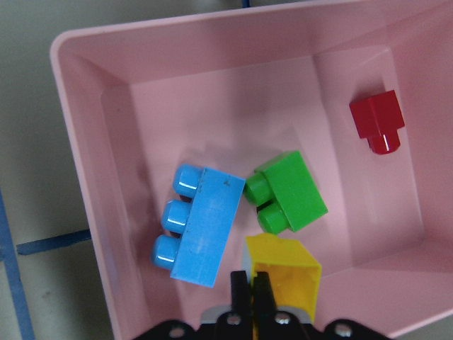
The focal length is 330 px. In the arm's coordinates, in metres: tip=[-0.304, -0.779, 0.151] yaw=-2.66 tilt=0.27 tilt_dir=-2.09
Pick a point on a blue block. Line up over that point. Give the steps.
Blue block: pixel (203, 221)
Where the gripper would land: (213, 245)
Gap right in the image ≈ -0.008 m
Gap up in the image ≈ 0.020 m
Image right, in the arm's axes = (cos(yaw), sin(yaw)) = (cos(-2.66), sin(-2.66)) = (-0.886, -0.463)
Image up, in the arm's axes = (-sin(yaw), cos(yaw)) = (0.463, -0.886)
Move = gap right × image right + gap up × image up = -0.008 × (-0.886, -0.463) + 0.020 × (0.463, -0.886) = (0.016, -0.014) m
New position = tip + move = (-0.304, -0.779) + (0.016, -0.014) = (-0.288, -0.793) m
Distance to move = √(0.016² + (-0.014)²) = 0.021 m
Lined up before moving (within 0.02 m)? 0.021 ≥ 0.02, so no
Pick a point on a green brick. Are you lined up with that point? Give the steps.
Green brick: pixel (282, 189)
Where the gripper would land: (213, 245)
Gap right in the image ≈ 0.061 m
Gap up in the image ≈ 0.045 m
Image right, in the arm's axes = (cos(yaw), sin(yaw)) = (cos(-2.66), sin(-2.66)) = (-0.886, -0.463)
Image up, in the arm's axes = (-sin(yaw), cos(yaw)) = (0.463, -0.886)
Move = gap right × image right + gap up × image up = 0.061 × (-0.886, -0.463) + 0.045 × (0.463, -0.886) = (-0.033, -0.068) m
New position = tip + move = (-0.304, -0.779) + (-0.033, -0.068) = (-0.337, -0.847) m
Distance to move = √((-0.033)² + (-0.068)²) = 0.076 m
Lined up (within 0.02 m)? 0.076 ≥ 0.02, so no
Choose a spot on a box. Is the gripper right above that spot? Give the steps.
Box: pixel (222, 91)
Where the gripper would land: (213, 245)
Gap right in the image ≈ 0.017 m
Gap up in the image ≈ 0.139 m
Image right, in the arm's axes = (cos(yaw), sin(yaw)) = (cos(-2.66), sin(-2.66)) = (-0.886, -0.463)
Image up, in the arm's axes = (-sin(yaw), cos(yaw)) = (0.463, -0.886)
Move = gap right × image right + gap up × image up = 0.017 × (-0.886, -0.463) + 0.139 × (0.463, -0.886) = (0.049, -0.131) m
New position = tip + move = (-0.304, -0.779) + (0.049, -0.131) = (-0.255, -0.910) m
Distance to move = √(0.049² + (-0.131)²) = 0.140 m
Lined up (within 0.02 m)? 0.140 ≥ 0.02, so no
